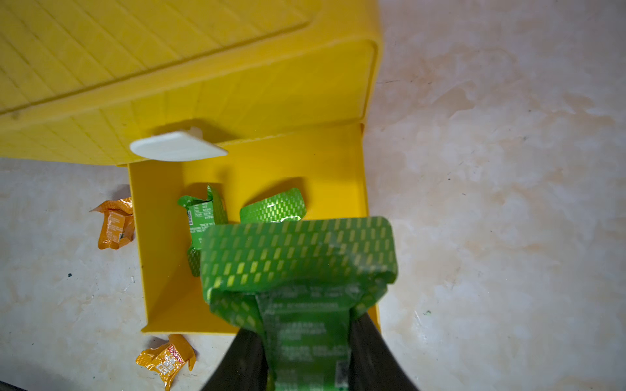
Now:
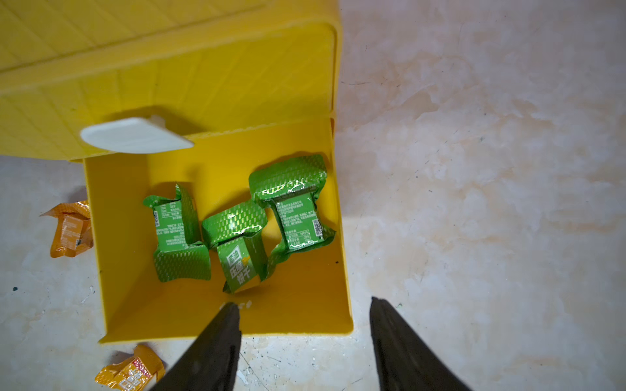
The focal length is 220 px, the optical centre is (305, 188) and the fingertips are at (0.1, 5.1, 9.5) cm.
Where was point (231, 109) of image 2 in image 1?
[265, 119]
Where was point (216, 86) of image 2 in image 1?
[255, 99]
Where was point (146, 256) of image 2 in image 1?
[181, 252]
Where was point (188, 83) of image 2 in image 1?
[228, 97]
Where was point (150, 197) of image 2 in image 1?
[184, 197]
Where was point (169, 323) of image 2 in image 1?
[201, 319]
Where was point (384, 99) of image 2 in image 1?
[414, 97]
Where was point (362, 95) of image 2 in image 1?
[390, 93]
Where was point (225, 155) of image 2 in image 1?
[253, 158]
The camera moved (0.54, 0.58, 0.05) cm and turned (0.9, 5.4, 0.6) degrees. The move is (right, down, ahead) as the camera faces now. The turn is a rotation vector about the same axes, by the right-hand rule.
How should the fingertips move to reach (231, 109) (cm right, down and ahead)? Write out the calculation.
Same point in image 1: (265, 119)
Lens distortion: small
With the camera's turn undone = (265, 119) rotated by (-0.9, -5.4, -0.6) degrees = (243, 122)
Shift in y = 122 - 109 = 13 px
Pixels from centre = 122 - 188 = -66 px
Depth = (focal length · move down - pixels from centre · move ahead) / shift = (220 · 0.58 - (-66) · 0.05) / 13 = (127.6 - (-3.3)) / 13 = 130.9 / 13 = 10.1 cm
Right of the camera ≈ -3.4 cm
Down from the camera ≈ -3.4 cm
Offset = (right, down, depth) - fingertips = (-3.4, -3.4, 10.1) - (0.1, 5.1, 9.5) = (-3.5, -8.5, 0.6) cm
Between the fingers? no
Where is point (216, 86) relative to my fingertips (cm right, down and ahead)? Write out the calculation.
Same point in image 1: (255, 99)
Lens distortion: small
With the camera's turn undone = (255, 99) rotated by (-0.9, -5.4, -0.6) degrees = (232, 101)
Shift in x = 232 - 216 = 16 px
Pixels from centre = 232 - 305 = -73 px
Depth = (focal length · move right - pixels from centre · move ahead) / shift = (220 · 0.54 - (-73) · 0.05) / 16 = (118.8 - (-3.65)) / 16 = 122.45 / 16 = 7.7 cm
Right of the camera ≈ -3.1 cm
Down from the camera ≈ -3.3 cm
Offset = (right, down, depth) - fingertips = (-3.1, -3.3, 7.7) - (0.1, 5.1, 9.5) = (-3.2, -8.4, -1.8) cm
Between the fingers? no
